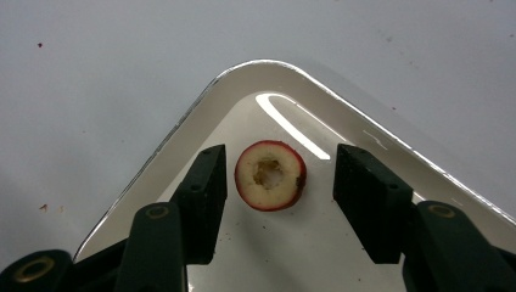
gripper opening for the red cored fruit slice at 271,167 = 1.1 inches.
